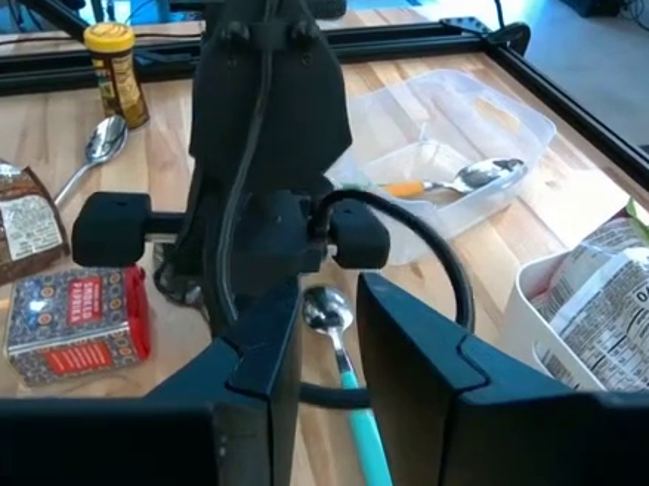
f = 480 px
The lateral correction needed for the crinkled food packet located at [631, 312] is to the right.
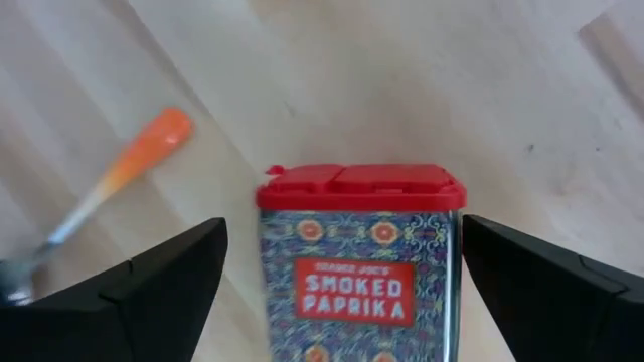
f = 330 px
The lateral correction needed for the spoon is to the left.
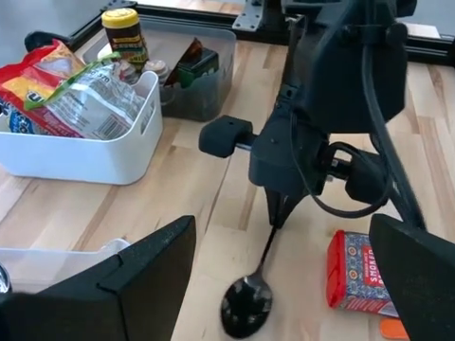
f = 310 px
The lateral correction needed for the metal spoon located at [245, 308] is to the left.
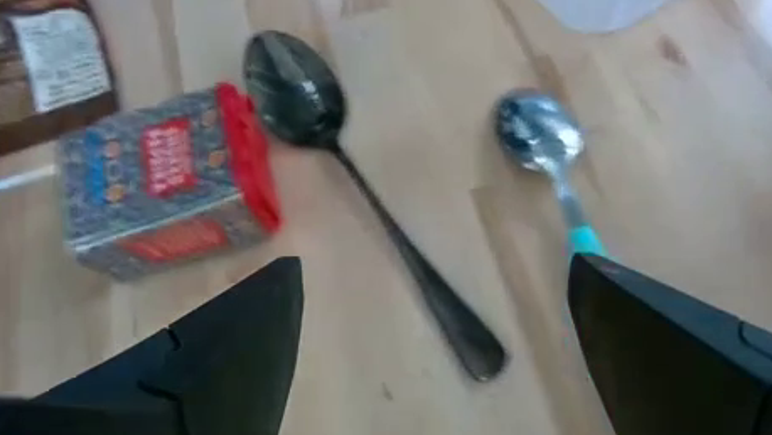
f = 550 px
The lateral correction needed for the black spoon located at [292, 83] is to the left.
